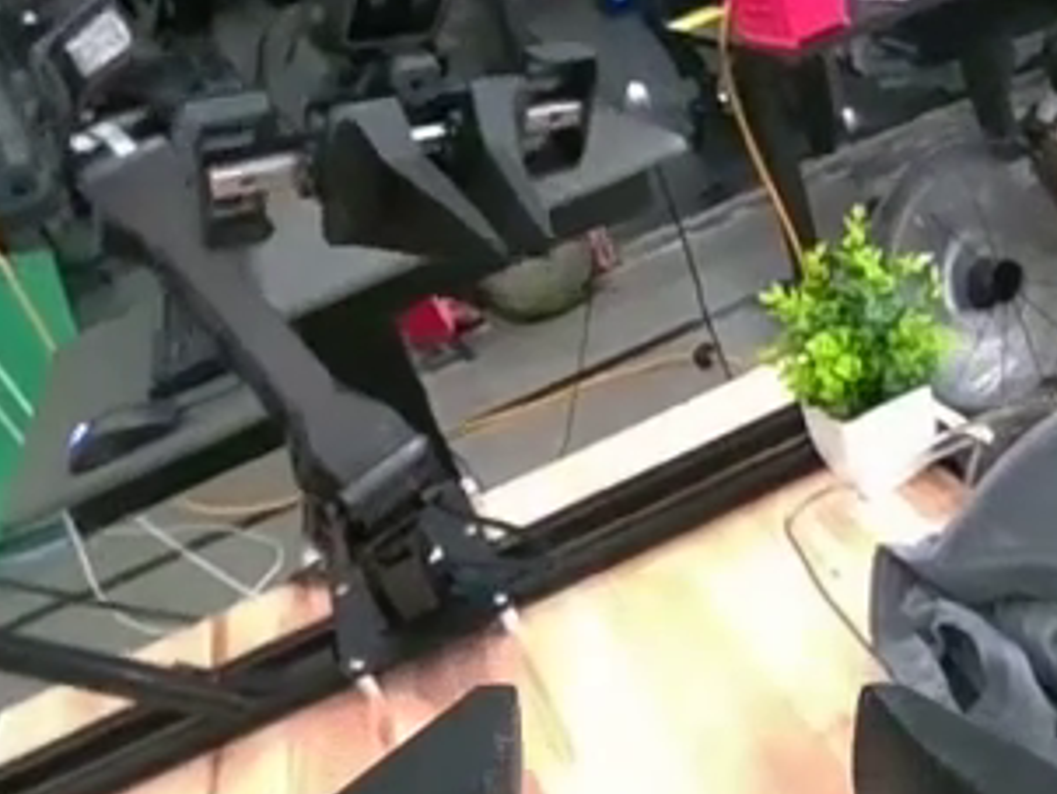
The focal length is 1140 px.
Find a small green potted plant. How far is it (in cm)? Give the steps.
Position in the image: (862, 344)
Edge pixels: (817, 245), (926, 453)
Span in pixels = sqrt((926 - 817)^2 + (453 - 245)^2) = 235 px
Actual span ≈ 15.4 cm
Distance from the camera = focal length * actual span / span in pixels = 1140 * 15.4 / 235 = 74.7 cm
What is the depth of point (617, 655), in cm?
72.0
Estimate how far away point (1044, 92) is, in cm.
321.6
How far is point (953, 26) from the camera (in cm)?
257.6
